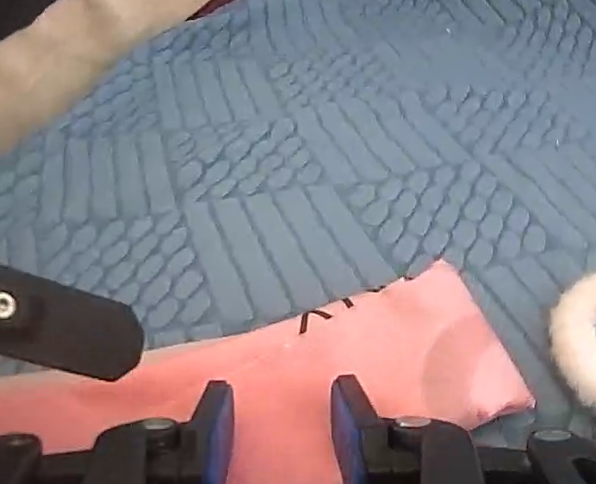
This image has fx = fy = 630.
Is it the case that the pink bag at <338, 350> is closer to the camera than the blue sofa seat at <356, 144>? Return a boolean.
True
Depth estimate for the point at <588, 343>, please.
16.9 cm
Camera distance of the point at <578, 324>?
17.5 cm
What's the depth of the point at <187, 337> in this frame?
19.2 cm
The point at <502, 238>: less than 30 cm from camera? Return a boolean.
True
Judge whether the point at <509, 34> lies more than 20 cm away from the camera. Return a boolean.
True
